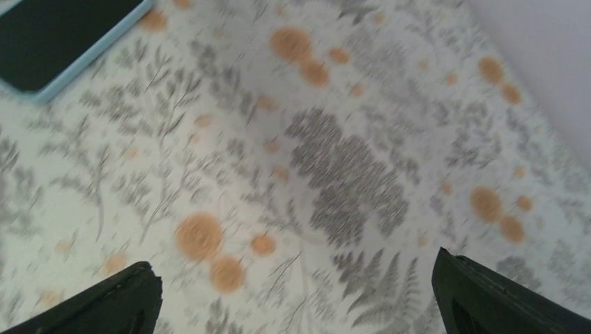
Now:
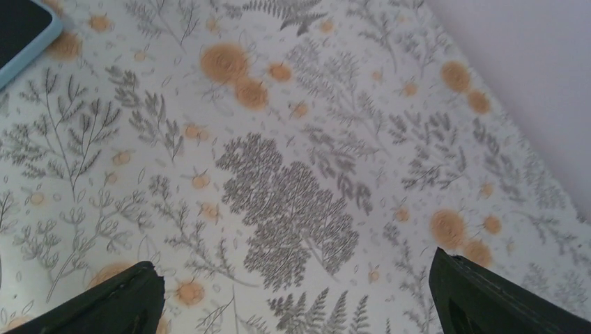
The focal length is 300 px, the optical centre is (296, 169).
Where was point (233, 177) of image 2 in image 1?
[300, 145]
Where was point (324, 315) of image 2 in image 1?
[379, 273]
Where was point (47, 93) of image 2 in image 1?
[138, 60]
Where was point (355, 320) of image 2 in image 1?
[406, 279]
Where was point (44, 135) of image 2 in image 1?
[136, 97]
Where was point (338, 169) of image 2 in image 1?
[390, 144]
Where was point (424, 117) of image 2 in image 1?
[463, 104]
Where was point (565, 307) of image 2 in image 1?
[590, 281]
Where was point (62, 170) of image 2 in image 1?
[151, 129]
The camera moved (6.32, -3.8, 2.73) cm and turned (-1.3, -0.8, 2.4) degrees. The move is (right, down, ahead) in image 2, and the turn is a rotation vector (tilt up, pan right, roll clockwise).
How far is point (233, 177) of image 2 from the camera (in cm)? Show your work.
Same point in image 1: (300, 145)
Lens distortion: small
Without the rotation = (300, 145) rotated by (1.3, 0.8, -2.4) degrees = (303, 138)
Shift in x = 303 - 233 = 70 px
Pixels from centre = 303 - 296 = 7 px
Depth = (focal length * move right - pixels from centre * move ahead) / shift = (300 * 6.32 - 7 * 2.73) / 70 = (1896 - 19.11) / 70 = 1876.89 / 70 = 26.8 cm
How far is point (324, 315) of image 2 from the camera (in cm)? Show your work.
Same point in image 1: (379, 273)
Lens distortion: small
Without the rotation = (379, 273) rotated by (1.3, 0.8, -2.4) degrees = (387, 262)
Shift in x = 387 - 324 = 63 px
Pixels from centre = 387 - 296 = 91 px
Depth = (focal length * move right - pixels from centre * move ahead) / shift = (300 * 6.32 - 91 * 2.73) / 63 = (1896 - 248.43) / 63 = 1647.57 / 63 = 26.2 cm
